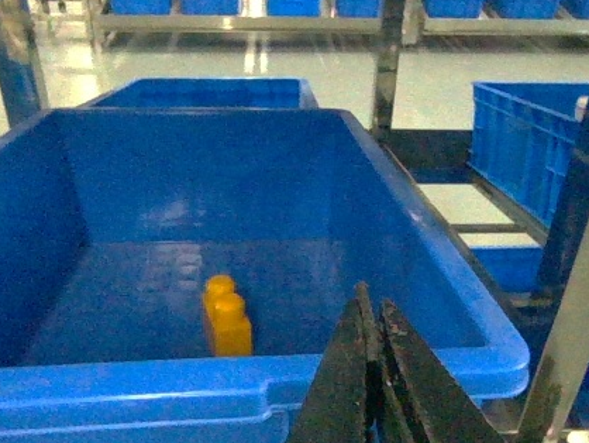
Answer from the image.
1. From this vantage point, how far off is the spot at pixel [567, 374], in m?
0.399m.
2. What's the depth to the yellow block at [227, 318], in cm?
47.9cm.
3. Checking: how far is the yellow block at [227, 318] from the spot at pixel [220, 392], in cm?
26.5cm.
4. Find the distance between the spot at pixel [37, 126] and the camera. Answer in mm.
589mm.
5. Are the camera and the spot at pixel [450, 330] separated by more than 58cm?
No.
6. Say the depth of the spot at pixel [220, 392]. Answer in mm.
216mm.
